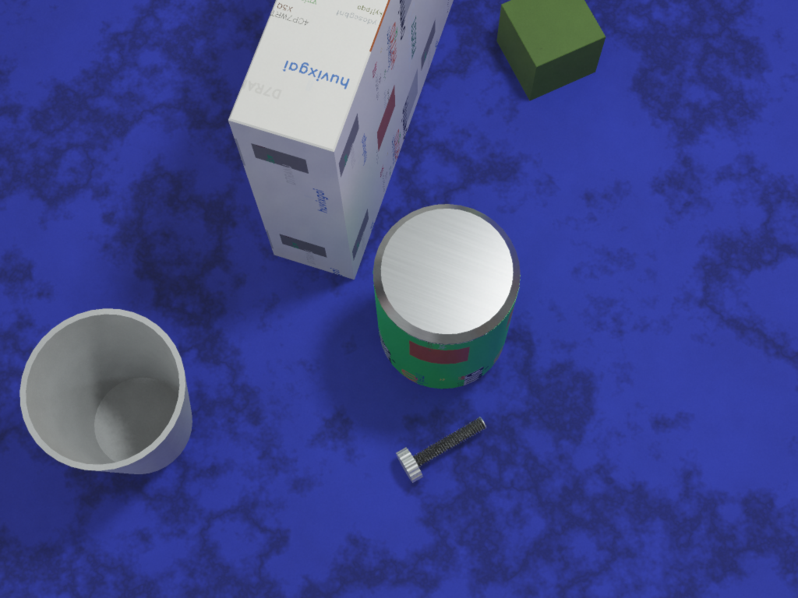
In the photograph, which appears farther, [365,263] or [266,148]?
[365,263]

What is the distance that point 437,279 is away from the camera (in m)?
0.628

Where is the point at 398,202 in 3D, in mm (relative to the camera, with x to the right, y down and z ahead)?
(0, -58, 758)

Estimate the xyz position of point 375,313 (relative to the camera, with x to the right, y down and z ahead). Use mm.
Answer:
(-14, 8, 738)

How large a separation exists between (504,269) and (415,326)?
0.053m

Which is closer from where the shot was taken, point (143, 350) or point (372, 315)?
point (143, 350)

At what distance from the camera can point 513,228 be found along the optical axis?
752 millimetres

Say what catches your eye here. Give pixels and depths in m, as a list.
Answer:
- cube (549, 43): 0.736 m
- can (445, 294): 0.626 m

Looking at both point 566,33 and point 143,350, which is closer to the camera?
point 143,350

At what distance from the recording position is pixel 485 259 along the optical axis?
2.070 ft

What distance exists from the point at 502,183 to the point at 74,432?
288 millimetres

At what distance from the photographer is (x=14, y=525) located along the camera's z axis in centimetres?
70.6

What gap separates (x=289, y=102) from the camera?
0.568 m

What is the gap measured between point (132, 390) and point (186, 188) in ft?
0.421

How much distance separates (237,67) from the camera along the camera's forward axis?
2.576 ft

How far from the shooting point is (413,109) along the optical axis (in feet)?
2.522

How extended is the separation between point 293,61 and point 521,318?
234 mm

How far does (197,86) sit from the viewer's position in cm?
78.2
